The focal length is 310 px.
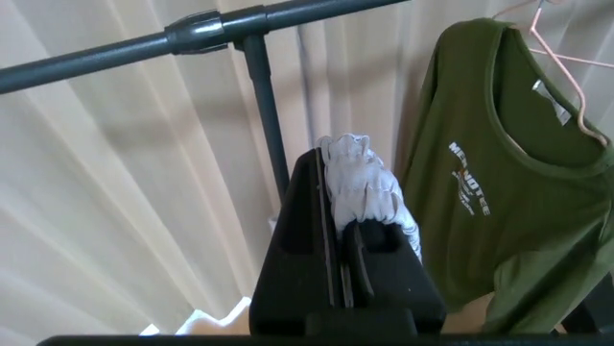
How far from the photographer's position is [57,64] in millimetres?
268

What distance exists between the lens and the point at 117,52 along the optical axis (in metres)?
0.271

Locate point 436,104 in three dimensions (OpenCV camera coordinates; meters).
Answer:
(0.245, -0.128, 0.569)

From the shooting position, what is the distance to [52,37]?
39.4 centimetres

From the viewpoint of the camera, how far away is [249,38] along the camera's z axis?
28.6 cm

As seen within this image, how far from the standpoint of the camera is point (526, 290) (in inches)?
17.29

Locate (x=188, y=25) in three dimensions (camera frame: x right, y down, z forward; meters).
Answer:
(-0.099, -0.127, 0.265)

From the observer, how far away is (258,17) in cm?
27.5

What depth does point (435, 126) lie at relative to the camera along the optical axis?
23.33 inches

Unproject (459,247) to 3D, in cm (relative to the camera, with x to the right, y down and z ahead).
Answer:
(30.9, 14.7, 61.5)

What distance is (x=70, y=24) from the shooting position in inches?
15.41

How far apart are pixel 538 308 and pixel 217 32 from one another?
1.800 feet

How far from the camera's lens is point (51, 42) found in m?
0.397
